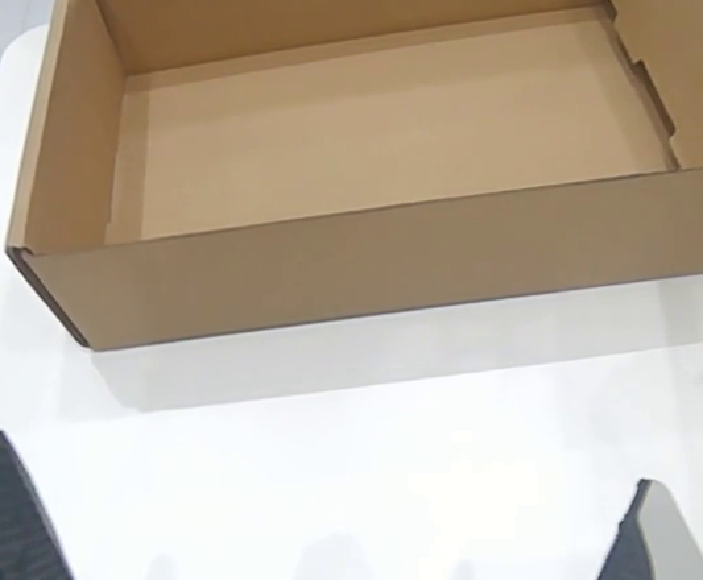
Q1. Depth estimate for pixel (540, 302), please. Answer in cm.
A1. 29.0 centimetres from the camera.

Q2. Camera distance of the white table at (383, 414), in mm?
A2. The depth is 259 millimetres.

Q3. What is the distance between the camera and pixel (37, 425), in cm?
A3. Roughly 26.1 centimetres.

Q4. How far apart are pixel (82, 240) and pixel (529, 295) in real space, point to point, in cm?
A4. 19.9 centimetres

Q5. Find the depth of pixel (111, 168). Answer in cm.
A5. Roughly 34.3 centimetres.

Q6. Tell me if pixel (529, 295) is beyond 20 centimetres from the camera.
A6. yes

